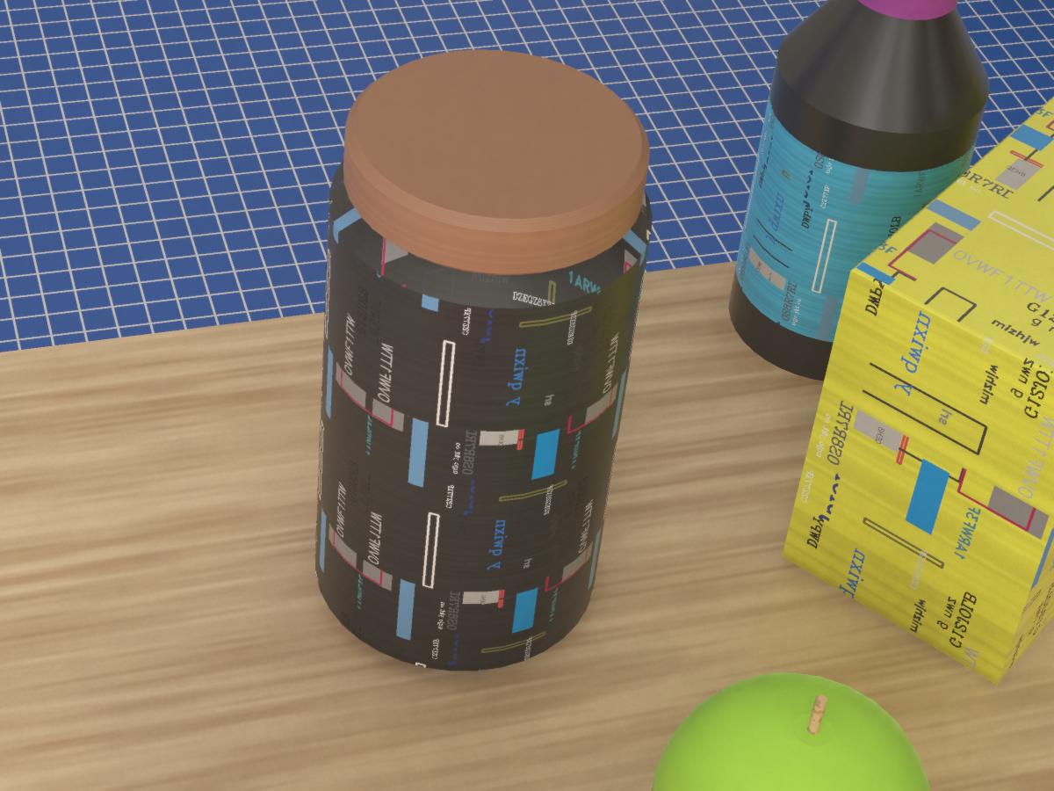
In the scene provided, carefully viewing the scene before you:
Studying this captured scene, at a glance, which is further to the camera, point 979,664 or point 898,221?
point 898,221

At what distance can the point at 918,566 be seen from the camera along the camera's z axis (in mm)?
564

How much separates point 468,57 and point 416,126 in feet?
0.099

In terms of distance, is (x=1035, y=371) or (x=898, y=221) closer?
(x=1035, y=371)

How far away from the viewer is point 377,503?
51.8 centimetres

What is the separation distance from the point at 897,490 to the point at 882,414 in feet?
0.072

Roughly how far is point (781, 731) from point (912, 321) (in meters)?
0.108

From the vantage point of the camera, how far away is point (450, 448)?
498 millimetres

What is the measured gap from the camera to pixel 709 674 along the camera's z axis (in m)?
0.562

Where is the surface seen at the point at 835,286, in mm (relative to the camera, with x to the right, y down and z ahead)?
(87, -30, 626)

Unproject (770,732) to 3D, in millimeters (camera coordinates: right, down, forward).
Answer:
(52, 72, 477)

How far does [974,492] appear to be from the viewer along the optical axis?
53.9 centimetres

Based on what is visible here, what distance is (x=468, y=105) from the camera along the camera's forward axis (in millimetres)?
489

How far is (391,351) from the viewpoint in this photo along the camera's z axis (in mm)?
486

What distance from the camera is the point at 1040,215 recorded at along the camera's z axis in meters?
0.551

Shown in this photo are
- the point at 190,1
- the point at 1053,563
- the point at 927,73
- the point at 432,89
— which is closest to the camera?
the point at 432,89

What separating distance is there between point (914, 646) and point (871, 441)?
60 mm
